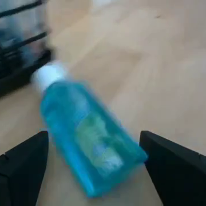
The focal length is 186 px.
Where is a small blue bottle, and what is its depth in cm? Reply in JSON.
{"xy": [88, 140], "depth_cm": 9.4}
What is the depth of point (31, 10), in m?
0.124
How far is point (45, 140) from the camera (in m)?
0.097
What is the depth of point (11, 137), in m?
0.120
